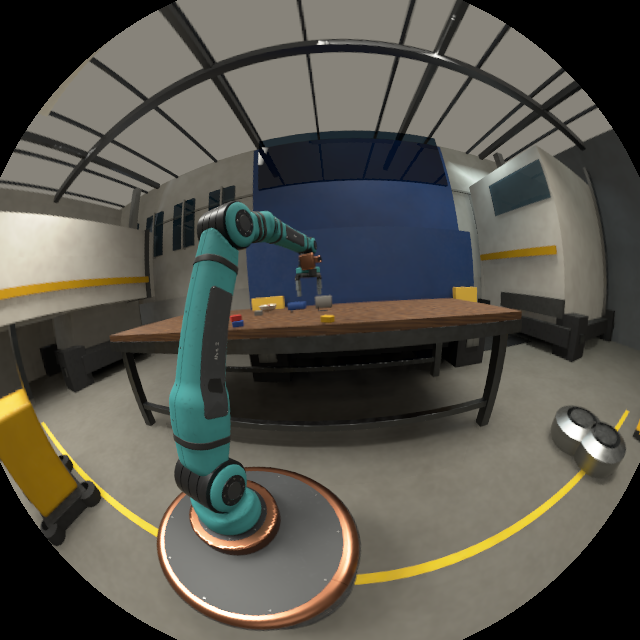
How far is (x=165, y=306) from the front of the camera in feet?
14.047

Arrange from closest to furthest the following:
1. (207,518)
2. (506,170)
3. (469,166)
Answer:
(207,518) < (506,170) < (469,166)

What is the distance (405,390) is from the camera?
6.052 ft

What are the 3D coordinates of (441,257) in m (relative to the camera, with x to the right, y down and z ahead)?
(1.187, -0.611, 1.765)

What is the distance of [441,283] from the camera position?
5.935 feet

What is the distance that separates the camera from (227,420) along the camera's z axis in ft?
1.210

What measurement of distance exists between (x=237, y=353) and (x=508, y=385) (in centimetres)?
243.0

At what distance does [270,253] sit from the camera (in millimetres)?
1865

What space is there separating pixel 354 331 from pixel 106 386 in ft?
11.544

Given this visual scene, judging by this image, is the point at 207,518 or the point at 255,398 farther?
the point at 255,398

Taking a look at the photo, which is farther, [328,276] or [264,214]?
[328,276]

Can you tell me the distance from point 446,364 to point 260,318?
2.239 metres

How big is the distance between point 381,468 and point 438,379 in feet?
4.387

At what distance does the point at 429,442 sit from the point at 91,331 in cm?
524.2

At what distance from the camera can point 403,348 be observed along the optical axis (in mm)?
2349

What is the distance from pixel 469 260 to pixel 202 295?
2.318 metres

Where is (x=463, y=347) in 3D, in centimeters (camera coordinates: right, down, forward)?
(169.4, 32.5, 208.0)

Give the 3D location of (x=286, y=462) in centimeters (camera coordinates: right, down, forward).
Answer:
(-20.8, 88.4, 109.2)

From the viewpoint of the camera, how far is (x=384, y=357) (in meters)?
2.782

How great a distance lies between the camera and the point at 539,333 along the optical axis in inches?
77.58

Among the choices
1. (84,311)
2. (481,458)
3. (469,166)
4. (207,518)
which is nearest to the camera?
(207,518)

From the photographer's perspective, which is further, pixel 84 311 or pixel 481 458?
pixel 84 311

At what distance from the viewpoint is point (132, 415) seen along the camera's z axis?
1.368 meters
